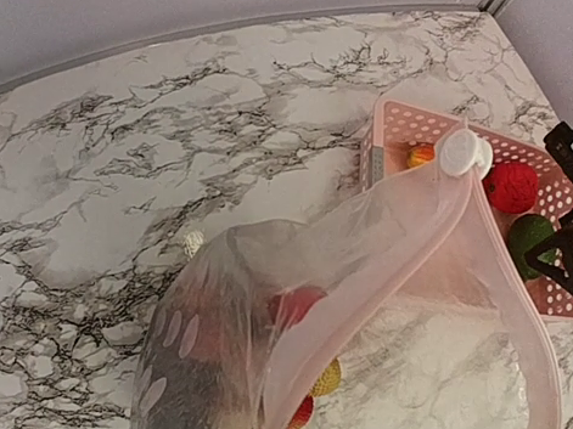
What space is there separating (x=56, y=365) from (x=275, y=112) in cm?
36.3

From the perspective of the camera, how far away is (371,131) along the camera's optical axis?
39.3 cm

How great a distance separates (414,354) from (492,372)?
0.112 meters

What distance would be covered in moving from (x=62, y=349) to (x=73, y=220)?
0.132 metres

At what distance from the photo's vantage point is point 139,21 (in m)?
0.461

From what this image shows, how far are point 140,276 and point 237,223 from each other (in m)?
0.112

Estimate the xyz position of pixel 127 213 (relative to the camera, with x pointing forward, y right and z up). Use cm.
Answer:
(39.7, -16.2, 0.2)

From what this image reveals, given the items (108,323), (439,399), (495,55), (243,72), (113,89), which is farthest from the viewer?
(495,55)

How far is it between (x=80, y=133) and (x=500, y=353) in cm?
55.0

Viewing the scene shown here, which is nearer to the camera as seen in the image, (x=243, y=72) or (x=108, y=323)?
(x=108, y=323)

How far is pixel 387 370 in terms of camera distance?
1.294 ft

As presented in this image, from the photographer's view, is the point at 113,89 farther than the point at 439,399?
Yes

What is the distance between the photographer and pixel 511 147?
1.464ft

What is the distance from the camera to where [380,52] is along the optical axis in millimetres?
543

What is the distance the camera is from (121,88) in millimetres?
445

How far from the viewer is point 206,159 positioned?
0.434m

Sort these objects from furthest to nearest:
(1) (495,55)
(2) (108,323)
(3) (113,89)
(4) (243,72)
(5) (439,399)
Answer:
(1) (495,55)
(4) (243,72)
(3) (113,89)
(5) (439,399)
(2) (108,323)

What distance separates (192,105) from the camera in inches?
17.88

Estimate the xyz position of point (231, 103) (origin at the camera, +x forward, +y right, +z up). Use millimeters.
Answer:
(464, -62, 129)

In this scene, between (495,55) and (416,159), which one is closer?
(416,159)

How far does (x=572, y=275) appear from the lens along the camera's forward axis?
0.301 metres

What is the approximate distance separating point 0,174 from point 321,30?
1.480ft

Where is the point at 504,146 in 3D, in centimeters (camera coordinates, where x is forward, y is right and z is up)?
(44.5, 26.2, 8.4)
